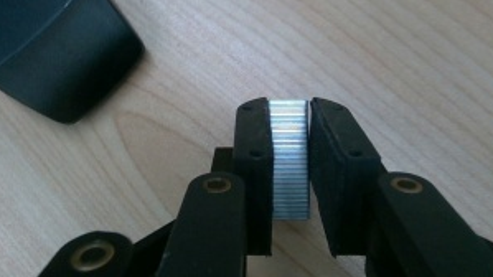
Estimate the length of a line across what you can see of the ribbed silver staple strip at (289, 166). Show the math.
True size ≈ 3.4 cm
Endpoints: (289, 99), (289, 220)
Size in the image = 220 − 99 = 121 px
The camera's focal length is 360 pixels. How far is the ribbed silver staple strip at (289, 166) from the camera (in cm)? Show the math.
Depth = focal length × true size / size in the image = 360 × 3.4 / 121 = 10.1 cm
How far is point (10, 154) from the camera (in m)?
0.13
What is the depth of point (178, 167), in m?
0.12
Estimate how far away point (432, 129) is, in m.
0.12
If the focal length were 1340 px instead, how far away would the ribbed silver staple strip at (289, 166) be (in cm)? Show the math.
Depth = focal length × true size / size in the image = 1340 × 3.4 / 121 = 37.7 cm
